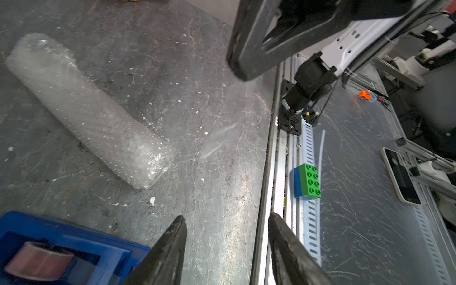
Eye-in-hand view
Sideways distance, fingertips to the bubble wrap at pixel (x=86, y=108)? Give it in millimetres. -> 209 millimetres to the left.
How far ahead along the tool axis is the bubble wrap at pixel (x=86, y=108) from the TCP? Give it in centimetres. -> Roughly 16.6 centimetres.
